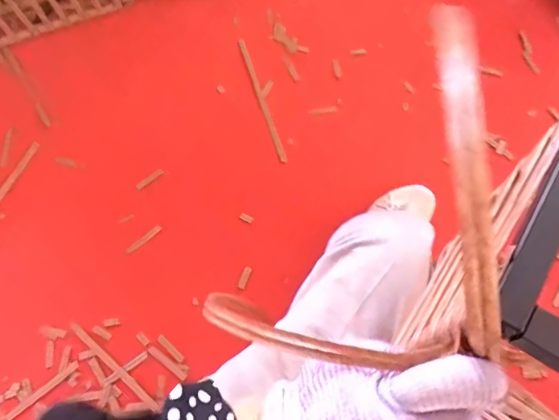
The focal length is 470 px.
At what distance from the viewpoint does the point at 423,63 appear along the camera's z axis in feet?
3.252

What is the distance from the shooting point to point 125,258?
84.7 cm

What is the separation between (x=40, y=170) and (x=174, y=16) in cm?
46.2

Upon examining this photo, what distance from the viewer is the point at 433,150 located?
3.008 feet

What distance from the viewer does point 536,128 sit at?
3.034 feet

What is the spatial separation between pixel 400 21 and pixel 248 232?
0.596 m

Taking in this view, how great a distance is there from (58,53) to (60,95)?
86mm

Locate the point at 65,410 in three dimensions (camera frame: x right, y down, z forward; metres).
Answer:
(-0.112, 0.105, 0.244)

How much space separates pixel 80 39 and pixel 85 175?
32.7 centimetres

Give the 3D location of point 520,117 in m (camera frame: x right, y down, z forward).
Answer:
(0.478, -0.182, 0.927)

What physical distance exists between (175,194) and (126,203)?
0.092 meters

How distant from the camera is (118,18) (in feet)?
3.426

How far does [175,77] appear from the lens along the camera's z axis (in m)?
1.118

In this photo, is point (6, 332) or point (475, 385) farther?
point (6, 332)

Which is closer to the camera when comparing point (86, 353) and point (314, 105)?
point (86, 353)

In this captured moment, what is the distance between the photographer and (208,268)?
0.848 m

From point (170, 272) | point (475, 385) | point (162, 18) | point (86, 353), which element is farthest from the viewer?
point (162, 18)

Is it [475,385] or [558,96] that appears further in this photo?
[558,96]

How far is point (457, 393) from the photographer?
193 millimetres

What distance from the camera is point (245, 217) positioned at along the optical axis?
0.868 meters

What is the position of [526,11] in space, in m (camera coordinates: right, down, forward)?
(0.539, -0.433, 1.025)

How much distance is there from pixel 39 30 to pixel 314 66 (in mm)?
600

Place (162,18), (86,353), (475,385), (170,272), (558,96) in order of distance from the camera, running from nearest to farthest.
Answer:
(475,385) < (86,353) < (170,272) < (558,96) < (162,18)
